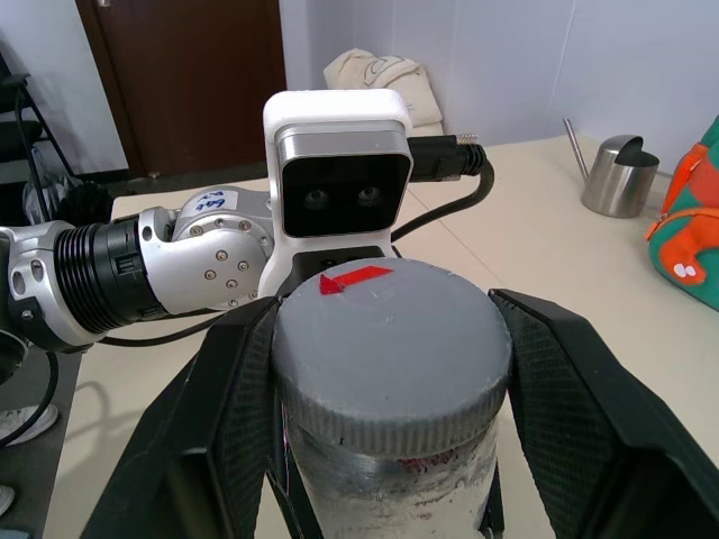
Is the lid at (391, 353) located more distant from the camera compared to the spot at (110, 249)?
No.
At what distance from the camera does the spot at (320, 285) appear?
Approximately 103 millimeters.
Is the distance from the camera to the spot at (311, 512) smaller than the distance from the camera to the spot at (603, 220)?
Yes.
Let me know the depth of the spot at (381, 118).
Roughly 136 millimeters.
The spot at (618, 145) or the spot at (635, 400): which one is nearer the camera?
It looks like the spot at (635, 400) is nearer.
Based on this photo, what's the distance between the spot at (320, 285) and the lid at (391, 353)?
Around 27 millimeters.
